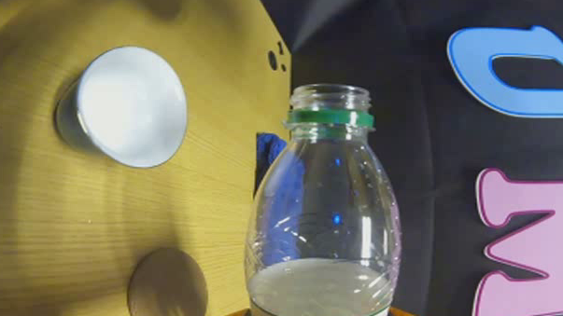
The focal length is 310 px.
How much further away from here is point (370, 93) than point (344, 92)? [millimeters]
Answer:
Approximately 404 millimetres
How far does point (514, 273) lie from the point of view of this shot? [millimeters]
Answer:
Approximately 381 millimetres
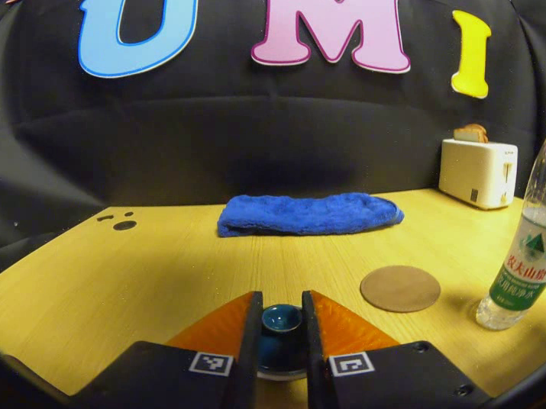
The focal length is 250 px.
How far does point (441, 189) lie from the point of view of this shot? [millimeters]
Answer:
Approximately 542 millimetres
